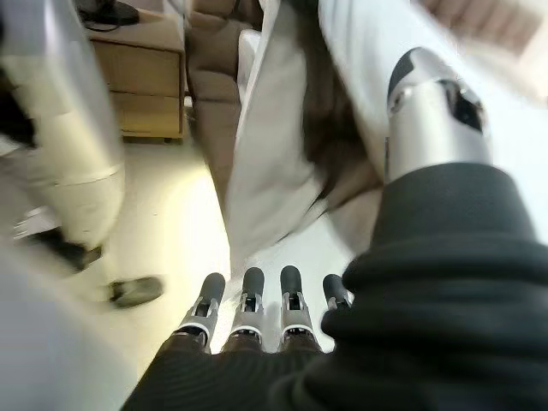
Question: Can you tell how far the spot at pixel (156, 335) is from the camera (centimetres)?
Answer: Roughly 55.2 centimetres from the viewpoint.

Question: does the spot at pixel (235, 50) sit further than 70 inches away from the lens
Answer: no

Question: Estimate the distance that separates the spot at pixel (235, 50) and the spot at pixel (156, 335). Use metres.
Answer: Roughly 1.024 metres.

